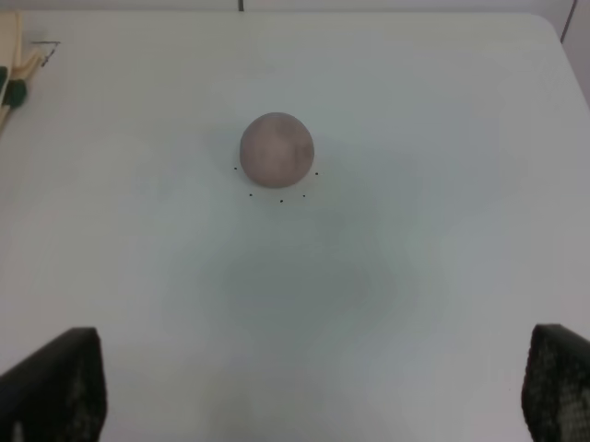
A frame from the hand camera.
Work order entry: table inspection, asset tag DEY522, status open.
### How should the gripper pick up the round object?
Center the jaws on either side of it and close gently so it doesn't roll away.

### Which is at less depth: the point at (107, 380) or the point near (276, 148)?
The point at (107, 380) is closest.

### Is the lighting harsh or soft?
The lighting is soft and fairly dim, with no harsh shadows on the table.

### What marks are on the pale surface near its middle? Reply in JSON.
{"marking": "small dots", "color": "black"}

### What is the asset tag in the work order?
The asset tag is DEY522.

### What depth does the camera see the point at (425, 351) at? Measure in metres. A rough figure will do.
I'd say 0.40 m.

